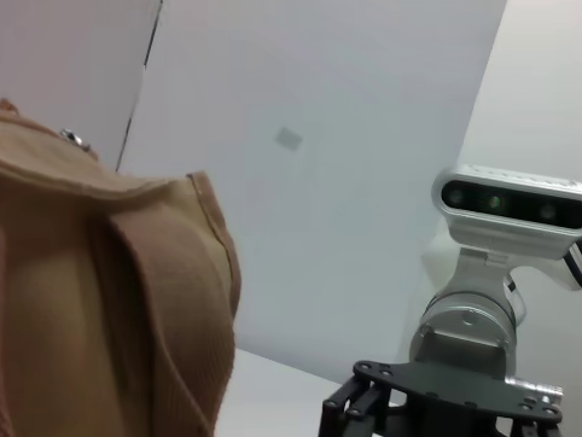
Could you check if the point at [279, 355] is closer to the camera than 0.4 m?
No
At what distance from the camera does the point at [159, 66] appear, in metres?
1.032 m
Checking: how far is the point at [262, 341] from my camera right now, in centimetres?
101.4 cm
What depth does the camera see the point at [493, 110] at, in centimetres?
160.8 cm
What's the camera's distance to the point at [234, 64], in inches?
40.0 in
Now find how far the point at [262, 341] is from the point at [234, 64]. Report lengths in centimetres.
38.2 cm
